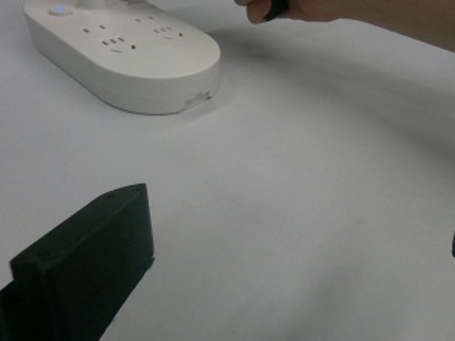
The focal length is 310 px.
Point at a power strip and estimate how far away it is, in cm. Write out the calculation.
Position in the image: (137, 55)
Endpoints: (48, 57), (218, 57)
Apparent size = 218 - 48 = 170 px
Real size ≈ 13.0 cm
Distance from the camera = focal length × real size / apparent size = 310 × 13.0 / 170 = 23.7 cm
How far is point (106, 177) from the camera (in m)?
0.179
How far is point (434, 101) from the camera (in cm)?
32.1
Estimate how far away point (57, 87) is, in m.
0.225
